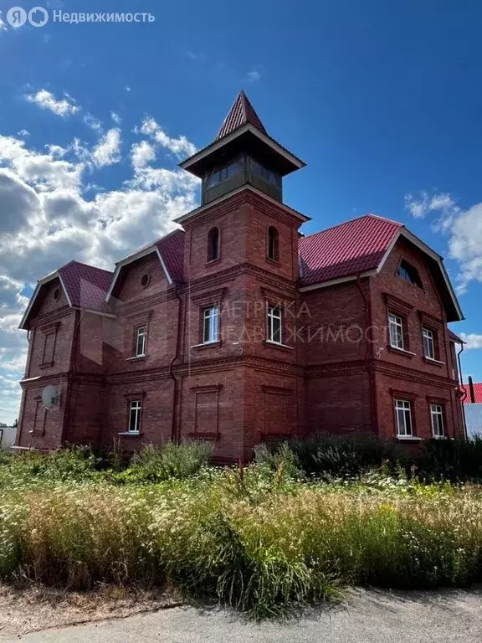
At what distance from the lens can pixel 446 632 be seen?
4215mm

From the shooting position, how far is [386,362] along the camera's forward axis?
15.3m

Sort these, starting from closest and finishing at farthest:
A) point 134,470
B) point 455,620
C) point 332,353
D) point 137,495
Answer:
point 455,620, point 137,495, point 134,470, point 332,353

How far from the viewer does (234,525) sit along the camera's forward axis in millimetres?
5344

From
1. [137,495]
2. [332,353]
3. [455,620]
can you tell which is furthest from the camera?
[332,353]

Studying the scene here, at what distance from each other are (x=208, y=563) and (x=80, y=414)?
15.7 meters

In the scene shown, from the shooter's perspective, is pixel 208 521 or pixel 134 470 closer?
pixel 208 521

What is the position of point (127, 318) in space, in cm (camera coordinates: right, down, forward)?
(-491, -13, 1955)

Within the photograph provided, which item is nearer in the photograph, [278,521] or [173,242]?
[278,521]

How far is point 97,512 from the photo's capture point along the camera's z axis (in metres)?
5.49

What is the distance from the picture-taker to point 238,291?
15.0 meters

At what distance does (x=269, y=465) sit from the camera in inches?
463

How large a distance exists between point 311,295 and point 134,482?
9.21 meters

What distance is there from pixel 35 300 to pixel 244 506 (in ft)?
65.4

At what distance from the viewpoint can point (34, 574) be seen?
211 inches

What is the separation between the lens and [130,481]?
38.0ft

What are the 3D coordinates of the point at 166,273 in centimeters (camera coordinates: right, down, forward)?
(-283, -184, 1722)

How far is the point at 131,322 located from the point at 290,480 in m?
12.1

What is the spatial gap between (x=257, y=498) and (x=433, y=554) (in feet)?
7.95

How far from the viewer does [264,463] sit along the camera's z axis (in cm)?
1143

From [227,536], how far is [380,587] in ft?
6.25

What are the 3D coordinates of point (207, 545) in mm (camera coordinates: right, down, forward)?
(-383, 2532, 5102)
